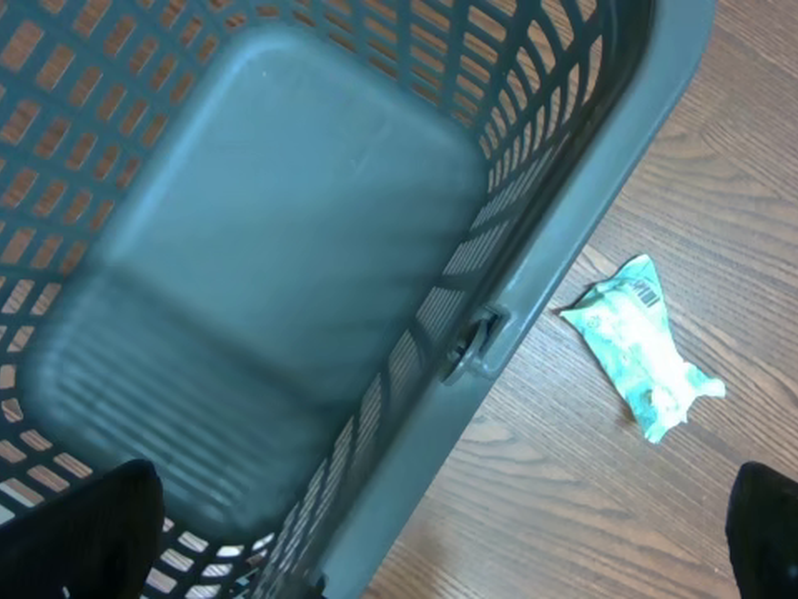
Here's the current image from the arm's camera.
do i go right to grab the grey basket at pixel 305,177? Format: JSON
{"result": false}

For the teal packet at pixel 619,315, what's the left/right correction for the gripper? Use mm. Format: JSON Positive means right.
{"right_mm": 147}

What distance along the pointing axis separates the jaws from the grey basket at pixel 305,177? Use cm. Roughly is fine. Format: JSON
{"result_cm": 35}

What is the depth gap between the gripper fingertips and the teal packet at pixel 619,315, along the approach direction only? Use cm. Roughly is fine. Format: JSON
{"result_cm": 32}

